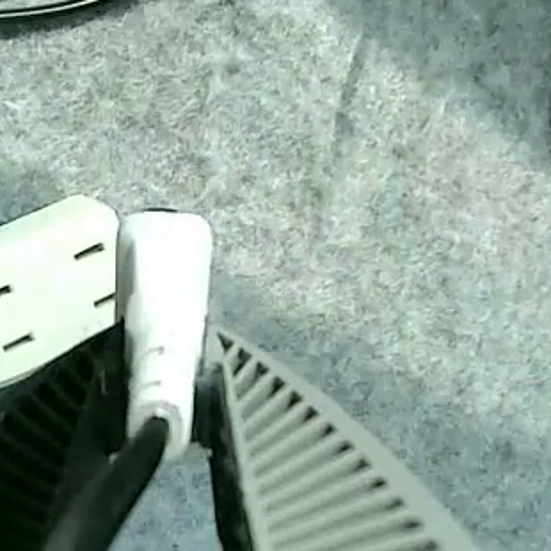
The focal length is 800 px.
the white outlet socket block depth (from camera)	0.173 m
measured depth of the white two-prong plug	0.121 m
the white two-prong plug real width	0.012 m
